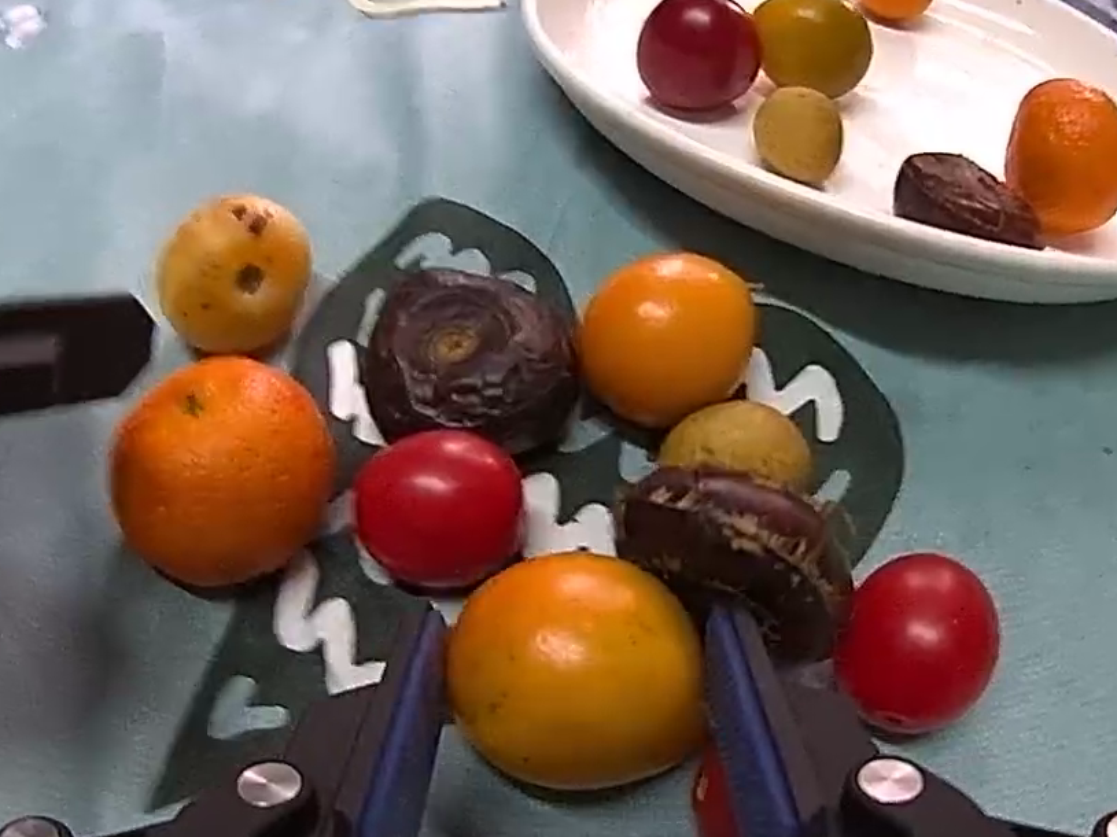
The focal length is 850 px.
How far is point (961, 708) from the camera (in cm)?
12.3
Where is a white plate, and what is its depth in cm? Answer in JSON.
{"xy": [948, 81], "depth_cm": 28.6}
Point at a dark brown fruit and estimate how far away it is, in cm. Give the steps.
Location: (460, 353)
Opposite edges: (365, 348), (576, 374)
Apparent span = √((576 − 365)² + (374 − 348)²) = 213 px
Physical span ≈ 4.4 cm
Depth = focal length × physical span / apparent span = 850 × 4.4 / 213 = 17.6 cm
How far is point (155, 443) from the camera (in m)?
0.133
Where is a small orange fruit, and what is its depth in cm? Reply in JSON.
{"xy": [224, 458], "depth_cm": 13.4}
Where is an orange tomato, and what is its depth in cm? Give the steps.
Location: (666, 335)
Opposite edges: (583, 379), (750, 293)
Apparent span = √((750 − 583)² + (379 − 293)²) = 188 px
Physical span ≈ 3.8 cm
Depth = focal length × physical span / apparent span = 850 × 3.8 / 188 = 17.2 cm
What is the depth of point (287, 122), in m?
0.254
